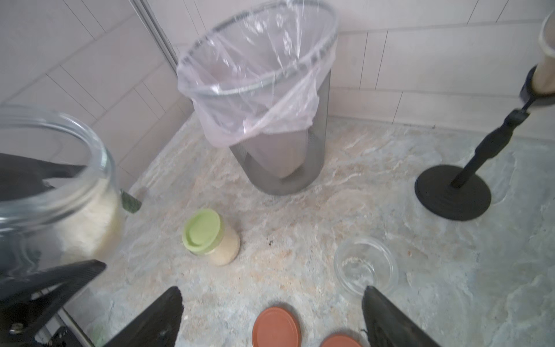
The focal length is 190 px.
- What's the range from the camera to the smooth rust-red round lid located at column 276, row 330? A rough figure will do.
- 33 centimetres
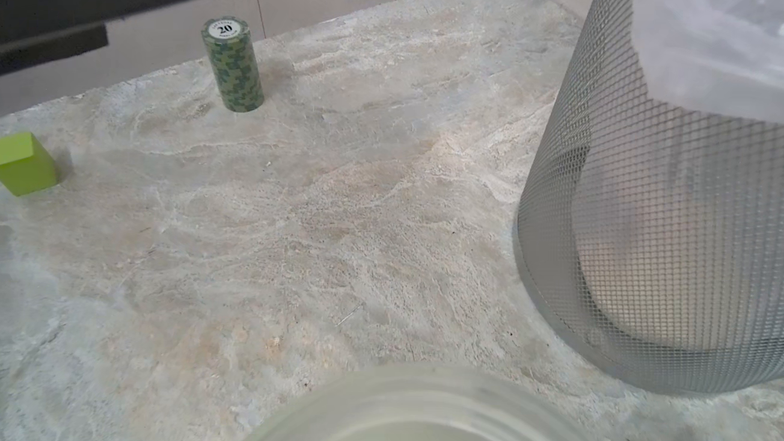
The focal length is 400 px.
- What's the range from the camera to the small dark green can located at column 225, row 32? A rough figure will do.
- 36 centimetres
